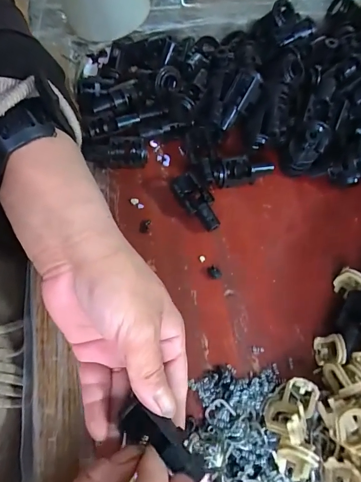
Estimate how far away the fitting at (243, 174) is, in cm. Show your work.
Edges: (212, 175), (274, 166)
Physical size ≈ 5.7 cm
Apparent size = √((274 − 212)² + (175 − 166)²) = 63 px
Focal length ≈ 350 px
Distance = focal length × physical size / apparent size = 350 × 5.7 / 63 = 31.7 cm
